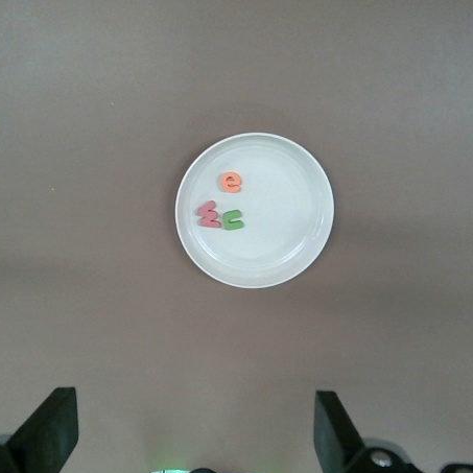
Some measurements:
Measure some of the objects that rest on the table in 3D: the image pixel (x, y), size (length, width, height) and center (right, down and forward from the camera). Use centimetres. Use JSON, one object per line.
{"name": "white plate", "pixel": [285, 199], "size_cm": [19.3, 19.3, 1.9], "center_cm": [2.2, -3.0, 52.1]}

